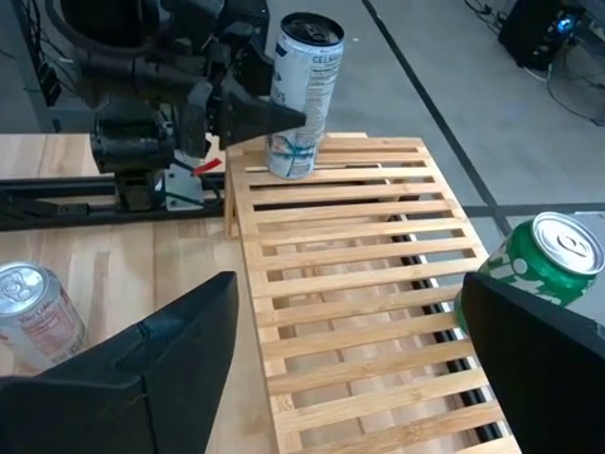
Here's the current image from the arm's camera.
Query: How much is the distance from the silver can at (30, 309) to the spot at (485, 43)? Give it in m. Tell me briefly.
Result: I'd say 3.776 meters.
Query: Farther one, the silver can at (30, 309) or the spot at (522, 188)? Tell me briefly.
Result: Looks like the spot at (522, 188).
Query: Which has the larger distance to the camera, the spot at (212, 100) or the spot at (485, 43)? Tell me briefly.
Result: The spot at (485, 43), it's more distant.
Query: Order the spot at (161, 91) and the spot at (169, 129) by distance to the camera: which is closest? Tell me briefly.
Result: I'd say the spot at (161, 91).
Query: How far does the camera sit from the spot at (238, 93)? Give it in m. Tell me briefly.
Result: That's 0.344 meters.
